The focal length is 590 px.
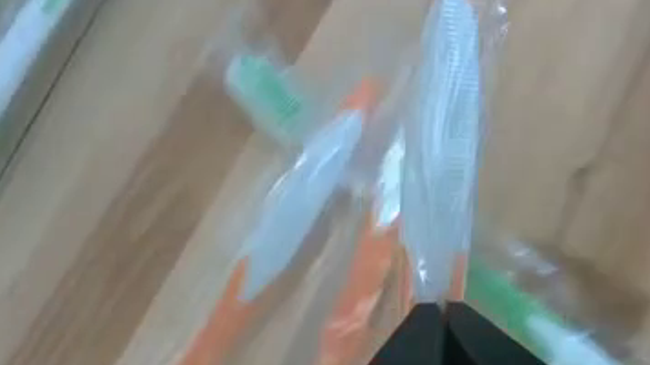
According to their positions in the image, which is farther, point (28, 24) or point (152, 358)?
point (28, 24)

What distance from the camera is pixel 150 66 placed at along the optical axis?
8.06 inches

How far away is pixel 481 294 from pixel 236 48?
0.111 metres

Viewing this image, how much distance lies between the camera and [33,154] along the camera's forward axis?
203mm

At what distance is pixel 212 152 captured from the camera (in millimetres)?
192

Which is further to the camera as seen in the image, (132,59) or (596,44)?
(132,59)

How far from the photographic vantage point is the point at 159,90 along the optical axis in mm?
202

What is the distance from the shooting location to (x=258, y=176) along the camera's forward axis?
7.39 inches

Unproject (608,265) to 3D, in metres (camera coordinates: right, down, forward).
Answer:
(0.083, 0.024, 0.162)

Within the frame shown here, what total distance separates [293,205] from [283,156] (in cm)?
1.6

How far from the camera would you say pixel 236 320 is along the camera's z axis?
0.176m

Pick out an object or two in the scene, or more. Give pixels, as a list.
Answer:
- clear-wrapped orange-and-white toothbrush [444, 108]

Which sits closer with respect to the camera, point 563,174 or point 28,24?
point 563,174

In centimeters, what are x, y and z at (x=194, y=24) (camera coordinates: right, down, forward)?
(-4.2, -5.2, 20.6)

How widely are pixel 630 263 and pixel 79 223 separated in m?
0.168

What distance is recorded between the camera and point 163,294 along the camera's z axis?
18.2cm

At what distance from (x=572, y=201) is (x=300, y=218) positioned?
0.082 meters

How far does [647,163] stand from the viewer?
6.63 inches
